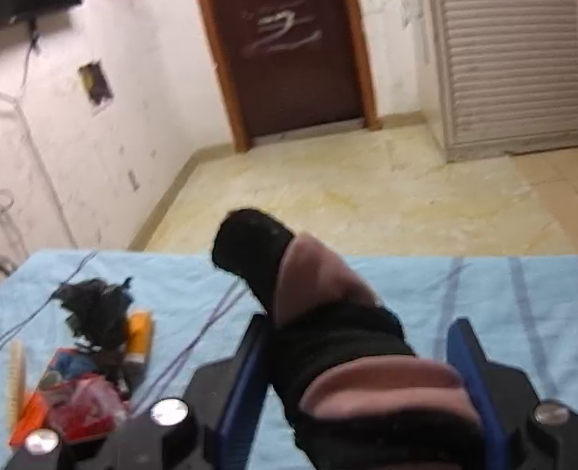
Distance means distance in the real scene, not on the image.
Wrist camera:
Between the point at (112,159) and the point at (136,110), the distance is 0.39 m.
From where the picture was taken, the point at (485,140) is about 1.95 m away.
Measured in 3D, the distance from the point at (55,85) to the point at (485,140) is 1.92 m.
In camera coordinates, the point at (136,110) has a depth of 2.13 m.
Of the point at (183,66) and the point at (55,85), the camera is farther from the point at (183,66).
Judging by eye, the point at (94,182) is 1.72 m from the camera.
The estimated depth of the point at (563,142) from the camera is 1.87 m.
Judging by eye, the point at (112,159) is 1.88 m from the camera.
